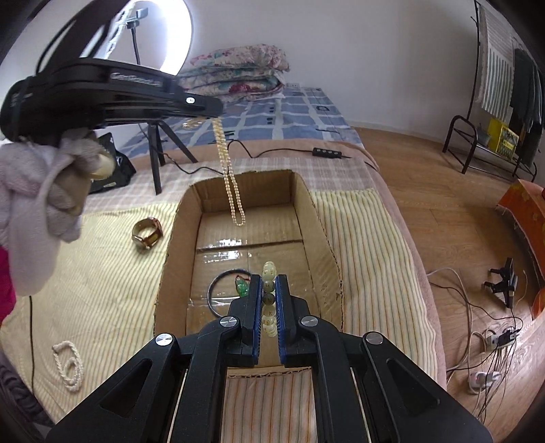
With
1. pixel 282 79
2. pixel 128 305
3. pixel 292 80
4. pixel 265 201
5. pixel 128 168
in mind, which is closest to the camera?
pixel 128 305

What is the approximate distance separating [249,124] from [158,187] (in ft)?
1.409

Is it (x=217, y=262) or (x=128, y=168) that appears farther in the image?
(x=128, y=168)

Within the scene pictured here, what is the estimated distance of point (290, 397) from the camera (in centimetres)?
15.7

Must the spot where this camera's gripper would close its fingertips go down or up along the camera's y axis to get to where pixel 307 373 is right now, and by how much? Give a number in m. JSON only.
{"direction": "down", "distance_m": 0.113}

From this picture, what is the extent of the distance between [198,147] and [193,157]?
81 millimetres

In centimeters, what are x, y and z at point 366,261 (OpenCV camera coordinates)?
(13.2, 4.7, 25.7)

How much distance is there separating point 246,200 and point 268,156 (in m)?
0.189

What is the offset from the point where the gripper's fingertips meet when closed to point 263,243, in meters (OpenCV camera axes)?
(-0.007, -0.013, 0.158)

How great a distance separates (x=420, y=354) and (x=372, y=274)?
0.126 m

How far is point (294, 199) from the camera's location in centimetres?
32.0

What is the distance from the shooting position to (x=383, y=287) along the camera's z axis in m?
0.229

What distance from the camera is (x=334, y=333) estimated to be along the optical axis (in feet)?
0.224

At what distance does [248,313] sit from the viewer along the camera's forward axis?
84 millimetres

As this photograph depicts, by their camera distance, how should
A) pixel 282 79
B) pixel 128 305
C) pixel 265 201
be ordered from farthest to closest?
1. pixel 282 79
2. pixel 265 201
3. pixel 128 305

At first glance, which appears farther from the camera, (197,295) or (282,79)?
(282,79)

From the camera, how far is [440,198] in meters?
0.825

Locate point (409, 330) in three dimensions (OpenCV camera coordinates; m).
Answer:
(0.168, 0.123, 0.185)

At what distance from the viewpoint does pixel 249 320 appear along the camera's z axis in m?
0.080

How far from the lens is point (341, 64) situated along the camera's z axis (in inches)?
43.12

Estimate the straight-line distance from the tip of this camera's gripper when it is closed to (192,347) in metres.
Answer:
0.070

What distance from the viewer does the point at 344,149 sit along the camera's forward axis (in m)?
0.484

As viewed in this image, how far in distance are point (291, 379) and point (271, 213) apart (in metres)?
0.233

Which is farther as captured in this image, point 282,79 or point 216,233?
point 282,79

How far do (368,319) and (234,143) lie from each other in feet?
1.673

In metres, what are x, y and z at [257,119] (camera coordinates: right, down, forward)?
(-0.043, -0.408, 0.727)

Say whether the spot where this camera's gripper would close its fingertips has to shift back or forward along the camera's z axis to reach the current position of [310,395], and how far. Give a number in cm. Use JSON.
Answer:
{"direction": "forward", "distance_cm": 2.7}
